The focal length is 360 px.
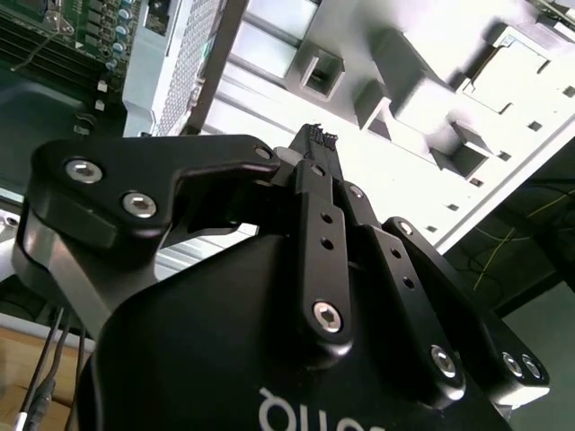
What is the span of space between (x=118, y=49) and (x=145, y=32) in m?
0.173

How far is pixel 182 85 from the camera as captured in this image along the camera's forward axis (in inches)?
9.93

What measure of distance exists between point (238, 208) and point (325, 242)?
0.114ft

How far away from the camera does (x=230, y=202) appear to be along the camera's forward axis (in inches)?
4.42

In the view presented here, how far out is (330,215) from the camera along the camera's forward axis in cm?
10.3

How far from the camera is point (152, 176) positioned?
83mm

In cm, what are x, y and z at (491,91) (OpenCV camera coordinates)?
(18.7, -11.2, 31.9)

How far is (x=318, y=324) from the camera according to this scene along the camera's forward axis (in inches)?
2.61

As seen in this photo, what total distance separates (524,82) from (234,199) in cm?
32.3

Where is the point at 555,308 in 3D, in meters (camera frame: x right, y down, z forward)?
(1.216, 0.424, 1.583)

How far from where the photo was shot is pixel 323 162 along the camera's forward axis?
14.2 centimetres

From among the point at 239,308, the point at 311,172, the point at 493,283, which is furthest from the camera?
the point at 493,283

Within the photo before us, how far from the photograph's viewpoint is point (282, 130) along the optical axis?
378 millimetres

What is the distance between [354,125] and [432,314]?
0.308 m

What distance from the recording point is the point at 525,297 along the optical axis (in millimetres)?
1700

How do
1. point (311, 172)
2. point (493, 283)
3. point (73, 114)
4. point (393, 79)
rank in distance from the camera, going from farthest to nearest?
1. point (493, 283)
2. point (73, 114)
3. point (393, 79)
4. point (311, 172)

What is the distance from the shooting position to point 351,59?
325 mm

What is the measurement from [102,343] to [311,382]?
0.036 meters

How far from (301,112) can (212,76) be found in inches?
3.70

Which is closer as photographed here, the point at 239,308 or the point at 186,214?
the point at 239,308

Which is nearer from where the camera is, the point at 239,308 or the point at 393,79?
the point at 239,308

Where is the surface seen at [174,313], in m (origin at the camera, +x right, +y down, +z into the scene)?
(-0.020, 0.018, 0.063)

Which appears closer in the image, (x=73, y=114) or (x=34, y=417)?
(x=73, y=114)
